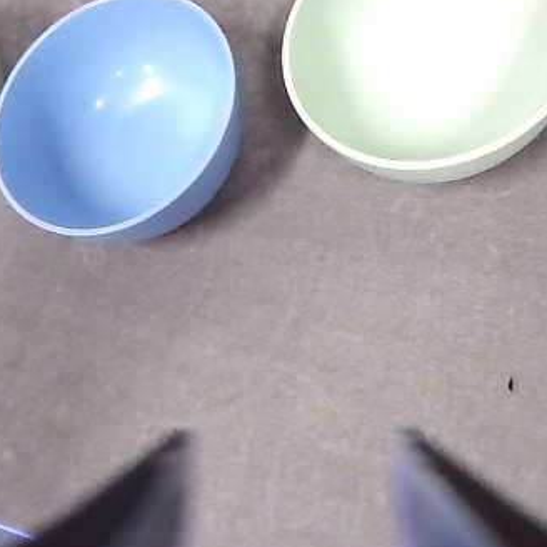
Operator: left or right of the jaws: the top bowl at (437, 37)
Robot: Right, I think.
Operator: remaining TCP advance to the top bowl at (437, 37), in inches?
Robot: It's 12.0in.
